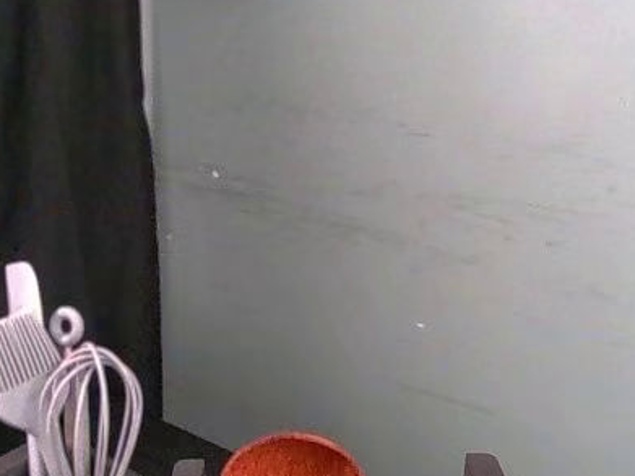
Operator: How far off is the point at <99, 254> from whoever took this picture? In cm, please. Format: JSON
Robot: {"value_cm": 93.3}
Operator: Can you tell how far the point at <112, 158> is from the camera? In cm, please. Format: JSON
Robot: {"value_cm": 89.4}
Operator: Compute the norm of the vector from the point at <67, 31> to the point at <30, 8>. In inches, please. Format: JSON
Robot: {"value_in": 2.0}
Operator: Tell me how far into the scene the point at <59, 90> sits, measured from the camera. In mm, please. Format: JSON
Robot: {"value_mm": 833}
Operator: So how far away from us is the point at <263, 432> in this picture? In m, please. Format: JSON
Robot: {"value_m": 0.980}
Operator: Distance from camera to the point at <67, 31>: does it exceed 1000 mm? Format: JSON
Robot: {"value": false}
